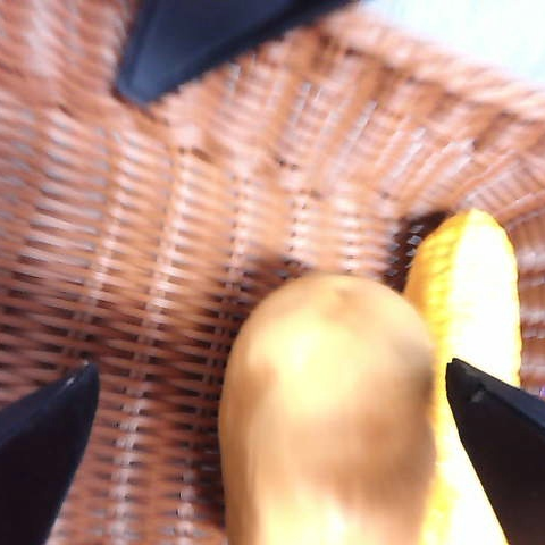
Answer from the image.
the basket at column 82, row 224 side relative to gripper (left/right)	left
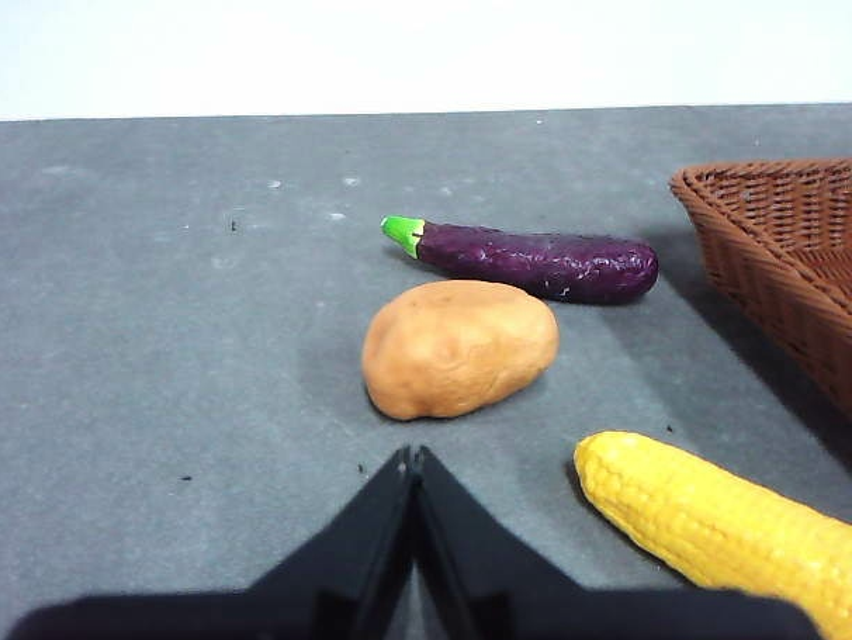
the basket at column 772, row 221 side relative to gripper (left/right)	right
